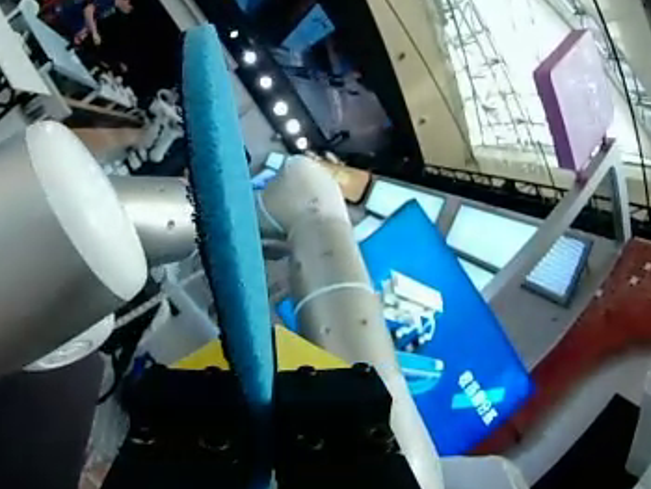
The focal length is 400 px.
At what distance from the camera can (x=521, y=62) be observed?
4.685 m

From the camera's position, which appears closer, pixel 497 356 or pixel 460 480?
pixel 460 480

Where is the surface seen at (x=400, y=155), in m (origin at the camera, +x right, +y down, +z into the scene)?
(1.341, -1.517, 6.686)

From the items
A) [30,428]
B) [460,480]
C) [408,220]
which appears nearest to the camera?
[460,480]

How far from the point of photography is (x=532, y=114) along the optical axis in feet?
15.065

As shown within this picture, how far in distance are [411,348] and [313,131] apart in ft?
17.939

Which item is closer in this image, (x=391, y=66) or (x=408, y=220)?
(x=408, y=220)

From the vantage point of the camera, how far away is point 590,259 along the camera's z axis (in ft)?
8.366

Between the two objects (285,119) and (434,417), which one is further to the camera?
(285,119)

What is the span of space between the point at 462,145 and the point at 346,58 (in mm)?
2420

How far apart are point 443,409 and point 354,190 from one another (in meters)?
4.469

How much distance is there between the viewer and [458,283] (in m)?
1.451

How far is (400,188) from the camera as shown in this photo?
5.022m

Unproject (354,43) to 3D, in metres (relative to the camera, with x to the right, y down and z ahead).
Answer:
(0.555, -3.227, 5.816)

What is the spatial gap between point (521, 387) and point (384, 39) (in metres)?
5.256

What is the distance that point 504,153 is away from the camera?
514.0 cm

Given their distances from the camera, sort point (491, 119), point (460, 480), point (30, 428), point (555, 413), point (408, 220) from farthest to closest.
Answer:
point (491, 119), point (555, 413), point (408, 220), point (30, 428), point (460, 480)

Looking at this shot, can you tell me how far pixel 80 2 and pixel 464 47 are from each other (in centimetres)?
565.2

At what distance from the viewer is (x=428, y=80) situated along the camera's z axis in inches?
221.87

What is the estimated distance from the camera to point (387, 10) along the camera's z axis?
16.471ft

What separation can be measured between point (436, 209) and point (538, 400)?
265.3 cm

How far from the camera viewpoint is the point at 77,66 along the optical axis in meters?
2.889

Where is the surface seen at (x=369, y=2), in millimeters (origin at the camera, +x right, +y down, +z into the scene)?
(756, -3457, 4941)
